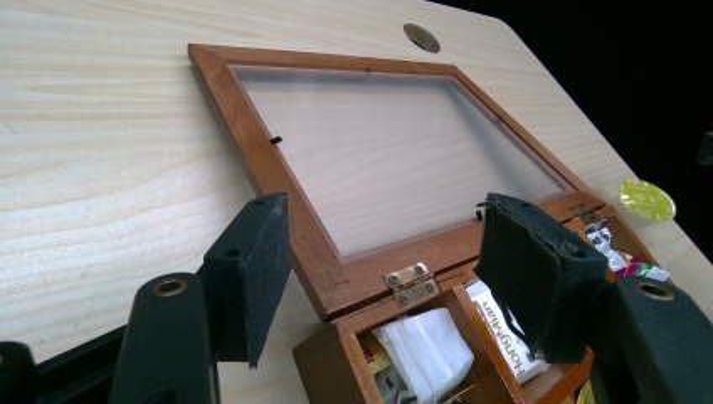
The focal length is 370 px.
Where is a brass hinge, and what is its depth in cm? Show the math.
Pixel: (412, 283)
Edges: (404, 268), (419, 300)
Span in the image = sqrt((419 - 404)**2 + (300 - 268)**2) = 35 px
Physical span ~ 1.5 cm
Depth = focal length * physical span / span in the image = 370 * 1.5 / 35 = 15.9 cm
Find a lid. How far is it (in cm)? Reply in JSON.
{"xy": [377, 137], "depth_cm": 28.3}
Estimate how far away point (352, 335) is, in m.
0.133
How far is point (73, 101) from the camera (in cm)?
18.8
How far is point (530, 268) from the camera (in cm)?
7.8
